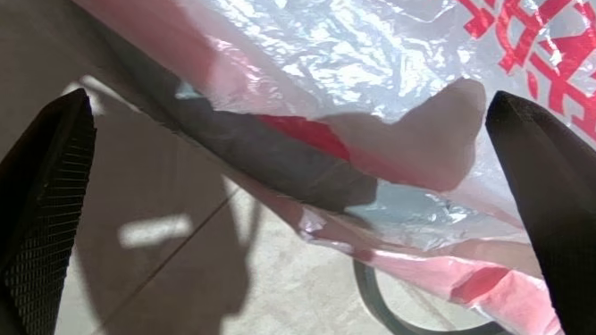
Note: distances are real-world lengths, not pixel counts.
> What is the distance between the point at <576, 14> and the point at <277, 106>, measured point to point? Roughly is fine.
Roughly 3 inches.
> Which of these two is further from the camera: the point at <47, 79>, the point at <387, 291>?
That would be the point at <387, 291>.
> If I drew a straight line from the point at <387, 291> to the point at <351, 125>, how long would it be? Roughly is fine.
roughly 19 inches
> Please estimate how far the point at <353, 144> lies from the point at <233, 228>. Roughly is fine.
My estimate is 15 inches.
> Which of these is closer to the viewer: the point at <576, 14> or the point at <233, 228>?
It's the point at <576, 14>.
